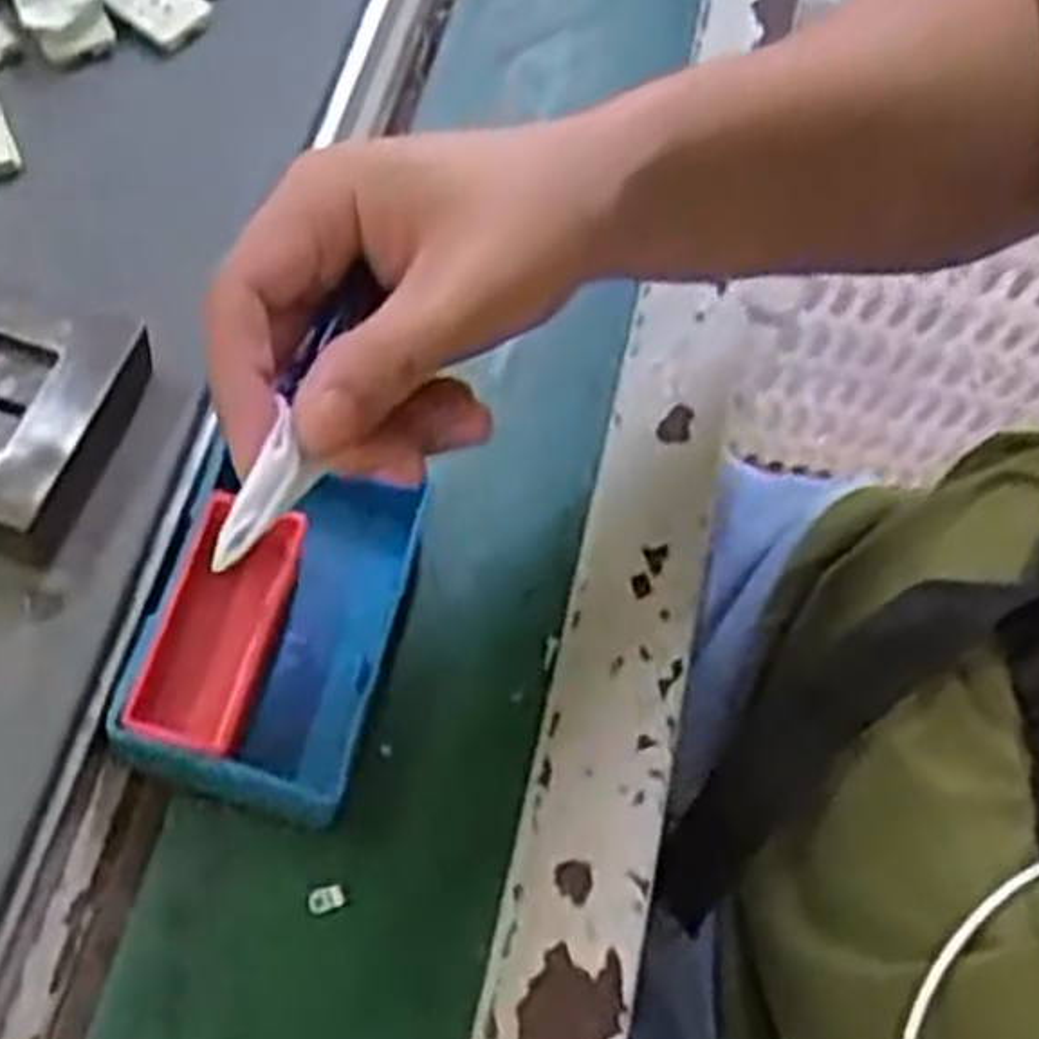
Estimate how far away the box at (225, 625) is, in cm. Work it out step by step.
Edge pixels: (289, 514), (197, 754)
Real size ≈ 7.9 cm
Size in pixels = sqrt((289 - 197)^2 + (754 - 514)^2) = 257 px
Focal length ≈ 1440 px
Depth = focal length * real size / size in pixels = 1440 * 7.9 / 257 = 44.3 cm
